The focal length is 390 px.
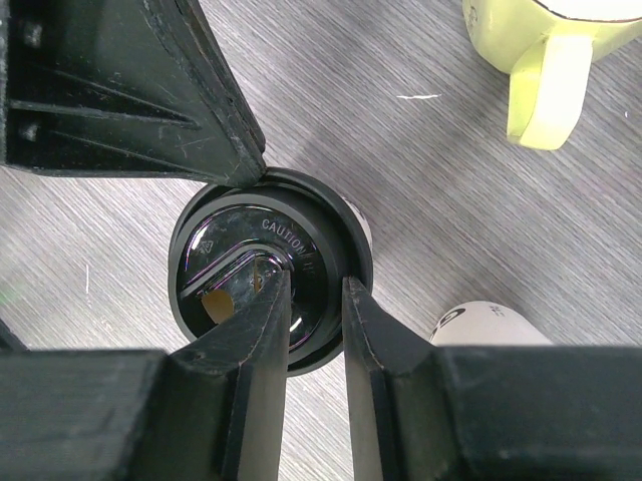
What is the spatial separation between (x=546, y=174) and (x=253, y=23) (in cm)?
20.8

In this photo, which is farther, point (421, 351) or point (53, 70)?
point (53, 70)

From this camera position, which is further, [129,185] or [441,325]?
[129,185]

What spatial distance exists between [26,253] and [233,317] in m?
0.33

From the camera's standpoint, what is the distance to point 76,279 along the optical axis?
32.5 centimetres

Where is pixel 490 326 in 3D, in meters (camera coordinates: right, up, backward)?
(0.079, -0.041, -0.184)

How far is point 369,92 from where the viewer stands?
9.69 inches

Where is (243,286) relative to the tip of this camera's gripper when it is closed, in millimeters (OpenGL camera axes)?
(-28, 0, -3)

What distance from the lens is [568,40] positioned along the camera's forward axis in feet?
0.43

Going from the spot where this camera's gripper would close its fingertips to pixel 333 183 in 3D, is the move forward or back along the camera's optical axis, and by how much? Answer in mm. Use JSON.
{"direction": "forward", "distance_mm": 111}

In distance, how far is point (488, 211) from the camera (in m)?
0.24

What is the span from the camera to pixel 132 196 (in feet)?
0.98

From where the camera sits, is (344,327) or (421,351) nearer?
(421,351)

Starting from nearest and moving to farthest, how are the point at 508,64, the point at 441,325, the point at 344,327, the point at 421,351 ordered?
the point at 421,351 < the point at 344,327 < the point at 508,64 < the point at 441,325

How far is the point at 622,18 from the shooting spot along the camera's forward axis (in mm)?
118

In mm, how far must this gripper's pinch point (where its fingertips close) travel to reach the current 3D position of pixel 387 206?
120

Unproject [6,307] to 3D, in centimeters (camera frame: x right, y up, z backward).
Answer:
(-28.5, -6.0, -35.0)

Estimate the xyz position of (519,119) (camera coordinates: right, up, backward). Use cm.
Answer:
(8.7, 5.3, -17.3)

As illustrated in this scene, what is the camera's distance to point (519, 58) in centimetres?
17.2

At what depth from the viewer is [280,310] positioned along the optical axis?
110mm

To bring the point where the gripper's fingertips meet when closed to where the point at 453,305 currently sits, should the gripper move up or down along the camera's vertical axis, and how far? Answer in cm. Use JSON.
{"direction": "down", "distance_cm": 2.4}

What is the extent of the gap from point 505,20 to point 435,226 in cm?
12.5

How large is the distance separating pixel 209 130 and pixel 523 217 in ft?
0.63

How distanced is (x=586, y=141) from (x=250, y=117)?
19.3 centimetres

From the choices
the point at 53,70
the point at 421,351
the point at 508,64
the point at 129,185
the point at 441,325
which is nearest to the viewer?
the point at 421,351

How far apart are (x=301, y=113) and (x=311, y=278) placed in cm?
15.0

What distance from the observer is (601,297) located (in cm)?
22.9
